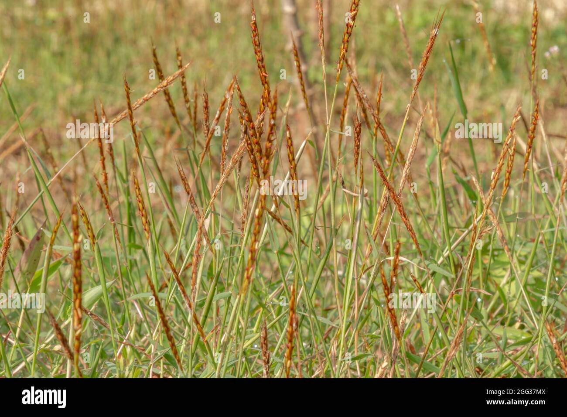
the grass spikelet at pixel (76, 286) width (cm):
0.5
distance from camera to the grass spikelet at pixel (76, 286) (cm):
55.6
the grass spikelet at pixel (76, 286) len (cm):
10.0
